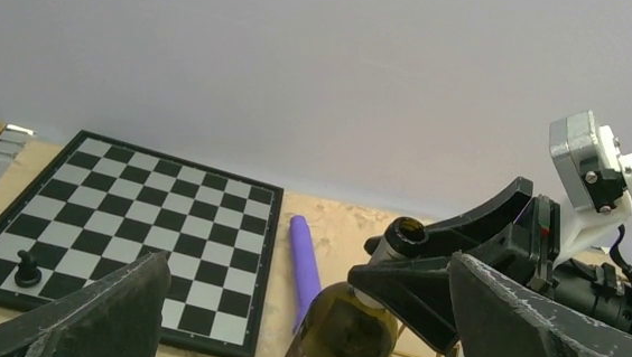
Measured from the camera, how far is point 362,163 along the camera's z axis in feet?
2.696

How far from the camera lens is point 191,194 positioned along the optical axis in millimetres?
688

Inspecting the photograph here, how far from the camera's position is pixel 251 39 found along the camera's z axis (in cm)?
68.5

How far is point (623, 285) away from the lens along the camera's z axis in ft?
0.878

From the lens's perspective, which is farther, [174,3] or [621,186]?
[174,3]

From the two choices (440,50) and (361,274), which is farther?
(440,50)

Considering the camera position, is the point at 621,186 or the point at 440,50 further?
the point at 440,50

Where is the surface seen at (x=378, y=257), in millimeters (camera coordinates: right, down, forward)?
(42, 54, 322)

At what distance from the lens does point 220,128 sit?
0.759 meters

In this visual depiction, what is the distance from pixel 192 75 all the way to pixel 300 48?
0.163m

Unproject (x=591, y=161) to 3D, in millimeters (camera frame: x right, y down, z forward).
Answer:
(133, -8, 226)

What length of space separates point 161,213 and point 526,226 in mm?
493

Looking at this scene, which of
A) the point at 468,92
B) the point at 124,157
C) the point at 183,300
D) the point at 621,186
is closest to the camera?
the point at 621,186

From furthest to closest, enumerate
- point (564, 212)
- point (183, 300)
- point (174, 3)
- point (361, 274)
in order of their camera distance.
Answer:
1. point (174, 3)
2. point (183, 300)
3. point (361, 274)
4. point (564, 212)

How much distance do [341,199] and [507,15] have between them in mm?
398

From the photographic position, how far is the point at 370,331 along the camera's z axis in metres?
0.361

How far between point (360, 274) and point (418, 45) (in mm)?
491

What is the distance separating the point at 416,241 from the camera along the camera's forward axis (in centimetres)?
30.9

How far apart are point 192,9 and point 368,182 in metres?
0.398

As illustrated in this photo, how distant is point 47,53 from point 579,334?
2.453ft

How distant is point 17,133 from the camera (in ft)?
2.370

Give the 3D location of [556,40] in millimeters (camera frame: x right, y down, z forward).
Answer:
(369, -211, 723)

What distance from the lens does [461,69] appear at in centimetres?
73.9
